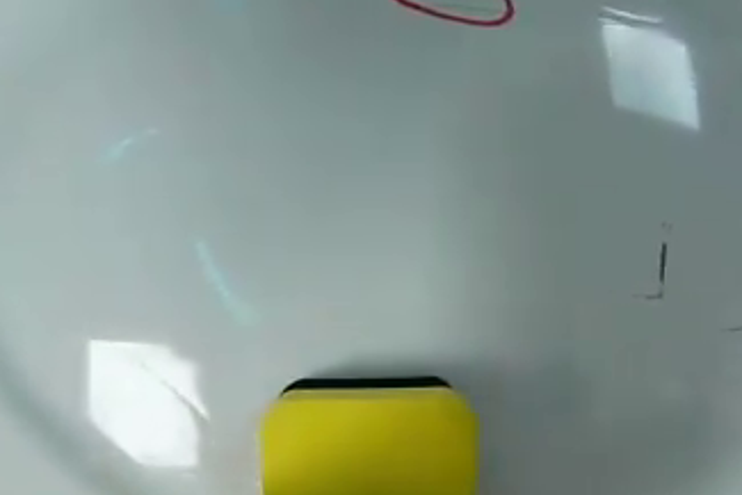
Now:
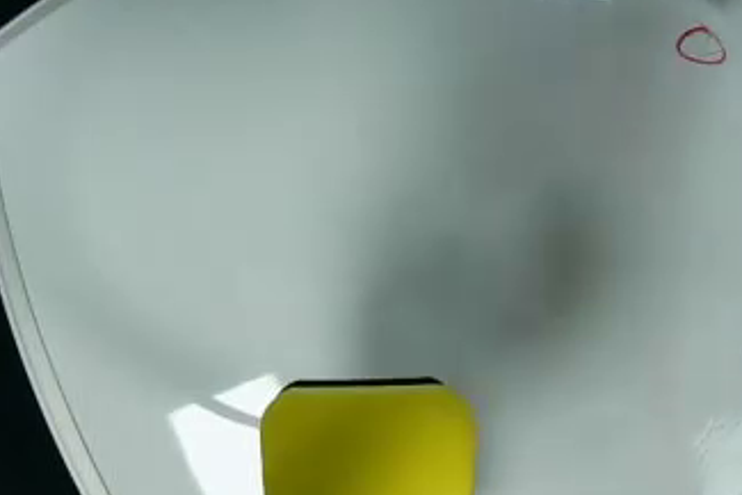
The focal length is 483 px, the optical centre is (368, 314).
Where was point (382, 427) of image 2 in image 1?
moved
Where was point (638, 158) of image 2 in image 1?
[190, 116]
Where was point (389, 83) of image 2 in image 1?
[13, 3]
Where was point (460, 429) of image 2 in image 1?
moved
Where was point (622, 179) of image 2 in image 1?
[148, 138]
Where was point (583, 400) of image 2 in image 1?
[2, 401]
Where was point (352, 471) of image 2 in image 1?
moved
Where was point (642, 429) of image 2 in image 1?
[66, 494]
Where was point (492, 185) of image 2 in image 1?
[13, 114]
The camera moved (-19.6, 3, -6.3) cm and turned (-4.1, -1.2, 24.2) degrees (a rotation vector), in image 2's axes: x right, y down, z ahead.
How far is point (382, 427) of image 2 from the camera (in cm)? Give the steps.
Same point in image 1: it moved, so can't triangulate
Estimated depth ~ 10.0 cm
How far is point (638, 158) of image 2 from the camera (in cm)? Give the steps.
Same point in image 1: (190, 116)
Lens distortion: too large to triangulate
Estimated depth ~ 18.8 cm
